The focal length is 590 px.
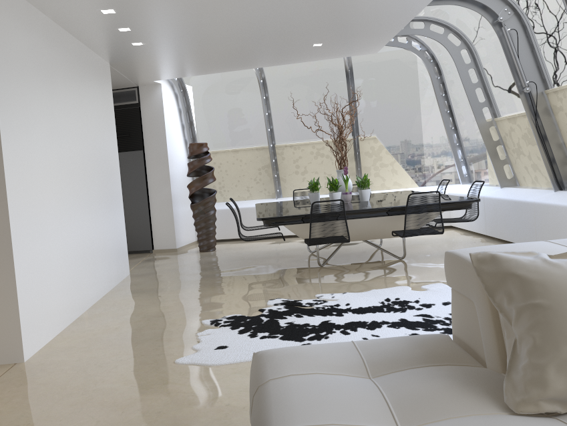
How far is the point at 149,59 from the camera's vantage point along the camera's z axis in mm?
7972

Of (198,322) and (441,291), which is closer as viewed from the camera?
(198,322)

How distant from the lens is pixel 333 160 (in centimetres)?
1088

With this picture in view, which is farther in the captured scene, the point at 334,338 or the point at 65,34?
the point at 65,34

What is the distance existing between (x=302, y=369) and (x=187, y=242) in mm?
8640

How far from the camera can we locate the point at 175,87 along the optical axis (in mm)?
10488

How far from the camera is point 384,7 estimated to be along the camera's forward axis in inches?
249

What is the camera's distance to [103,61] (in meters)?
7.67

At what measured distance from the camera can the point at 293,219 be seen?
6519mm

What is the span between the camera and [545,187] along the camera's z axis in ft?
25.9

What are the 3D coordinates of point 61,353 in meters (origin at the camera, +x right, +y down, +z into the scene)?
(-1.72, 1.08, 4.57)

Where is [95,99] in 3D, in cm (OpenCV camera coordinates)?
(-228, -137, 710)

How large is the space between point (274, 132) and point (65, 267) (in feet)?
20.0

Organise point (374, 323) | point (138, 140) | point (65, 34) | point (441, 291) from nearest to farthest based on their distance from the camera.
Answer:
1. point (374, 323)
2. point (441, 291)
3. point (65, 34)
4. point (138, 140)

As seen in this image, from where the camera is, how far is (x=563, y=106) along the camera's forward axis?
6713 millimetres

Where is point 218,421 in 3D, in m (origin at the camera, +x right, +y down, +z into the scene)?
(-0.34, 1.08, 3.09)

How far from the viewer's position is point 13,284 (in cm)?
436

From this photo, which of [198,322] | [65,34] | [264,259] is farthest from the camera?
[264,259]

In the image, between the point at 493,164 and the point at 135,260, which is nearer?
the point at 493,164

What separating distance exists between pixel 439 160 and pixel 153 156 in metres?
5.06

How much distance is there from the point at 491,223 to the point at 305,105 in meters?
3.94

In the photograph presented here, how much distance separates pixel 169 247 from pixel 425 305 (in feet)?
20.0

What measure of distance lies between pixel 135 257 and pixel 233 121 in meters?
3.10
